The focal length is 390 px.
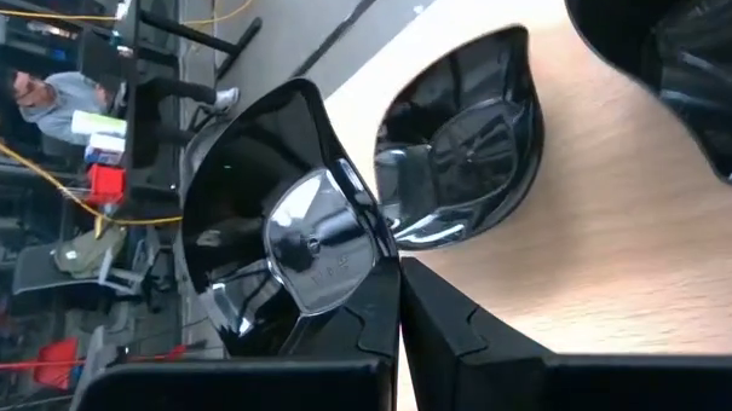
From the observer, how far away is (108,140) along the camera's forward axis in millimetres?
1937

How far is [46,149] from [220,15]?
187.9cm

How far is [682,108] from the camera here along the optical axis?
10.7 centimetres

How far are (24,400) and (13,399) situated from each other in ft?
0.19

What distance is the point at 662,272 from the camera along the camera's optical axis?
0.425ft

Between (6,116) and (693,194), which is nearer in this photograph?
(693,194)

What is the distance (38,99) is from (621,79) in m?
2.71

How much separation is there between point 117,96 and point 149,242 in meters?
1.09

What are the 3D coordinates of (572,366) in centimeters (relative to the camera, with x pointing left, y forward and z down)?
(-1.8, 3.5, 1.4)

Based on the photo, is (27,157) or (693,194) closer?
(693,194)

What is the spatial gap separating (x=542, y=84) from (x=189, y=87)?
3078 millimetres

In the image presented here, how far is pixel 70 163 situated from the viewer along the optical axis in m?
2.29

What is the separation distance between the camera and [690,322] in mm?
123

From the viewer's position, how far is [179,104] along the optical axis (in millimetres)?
3437

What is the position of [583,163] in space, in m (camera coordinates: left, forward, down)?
(-0.084, 0.151, -0.016)

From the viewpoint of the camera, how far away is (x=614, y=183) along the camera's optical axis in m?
0.14

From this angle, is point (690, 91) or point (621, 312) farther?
point (621, 312)

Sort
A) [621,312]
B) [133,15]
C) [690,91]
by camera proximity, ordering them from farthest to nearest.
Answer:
[133,15]
[621,312]
[690,91]

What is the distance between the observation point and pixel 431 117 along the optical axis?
17.8 centimetres

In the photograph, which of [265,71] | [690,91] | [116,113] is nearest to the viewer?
[690,91]

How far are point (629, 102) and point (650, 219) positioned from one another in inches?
1.71

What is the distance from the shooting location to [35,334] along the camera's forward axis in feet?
8.79

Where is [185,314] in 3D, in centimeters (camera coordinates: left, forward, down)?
(150.9, 326.8, 91.7)
